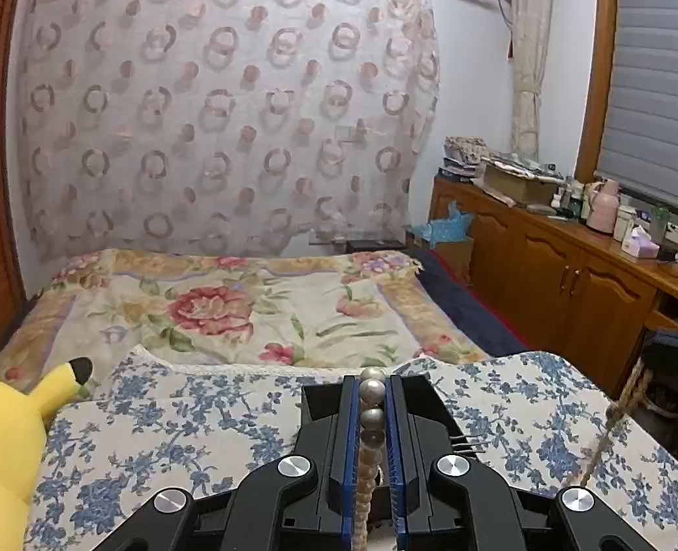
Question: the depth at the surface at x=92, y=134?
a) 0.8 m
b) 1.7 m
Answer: b

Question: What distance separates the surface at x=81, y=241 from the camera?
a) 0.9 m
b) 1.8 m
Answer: b

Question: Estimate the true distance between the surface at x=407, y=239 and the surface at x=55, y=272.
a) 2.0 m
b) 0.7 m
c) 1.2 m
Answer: a

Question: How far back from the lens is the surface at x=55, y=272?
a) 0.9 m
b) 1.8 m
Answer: b

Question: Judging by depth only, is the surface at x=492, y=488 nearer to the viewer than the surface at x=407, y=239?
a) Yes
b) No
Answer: a

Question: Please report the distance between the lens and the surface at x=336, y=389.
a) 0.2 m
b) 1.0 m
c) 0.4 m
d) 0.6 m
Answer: c

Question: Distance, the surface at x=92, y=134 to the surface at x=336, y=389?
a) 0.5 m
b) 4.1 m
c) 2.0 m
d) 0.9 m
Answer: c

